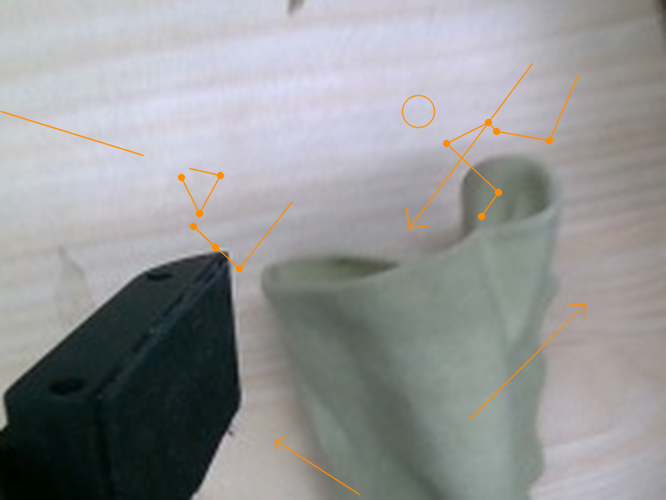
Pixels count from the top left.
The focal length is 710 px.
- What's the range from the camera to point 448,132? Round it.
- 22cm
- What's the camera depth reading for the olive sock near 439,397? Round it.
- 16cm
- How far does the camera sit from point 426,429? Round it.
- 16cm
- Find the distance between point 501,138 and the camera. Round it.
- 22cm
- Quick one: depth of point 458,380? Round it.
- 16cm
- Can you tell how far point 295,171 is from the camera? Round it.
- 22cm
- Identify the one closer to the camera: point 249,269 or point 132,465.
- point 132,465
